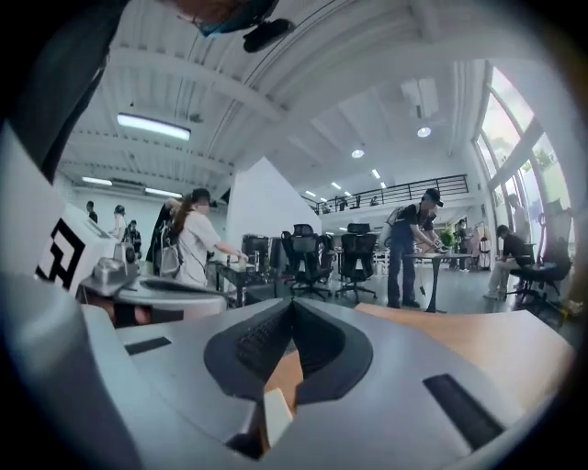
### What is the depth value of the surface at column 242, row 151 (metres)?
around 2.356 m

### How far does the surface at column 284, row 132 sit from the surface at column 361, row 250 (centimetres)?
around 196.7 cm

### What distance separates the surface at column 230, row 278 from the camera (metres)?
around 1.283 m

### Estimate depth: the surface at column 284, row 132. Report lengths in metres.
around 1.635 m

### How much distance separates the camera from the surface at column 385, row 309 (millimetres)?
around 637 mm

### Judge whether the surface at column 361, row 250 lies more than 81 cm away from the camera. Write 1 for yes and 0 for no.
1

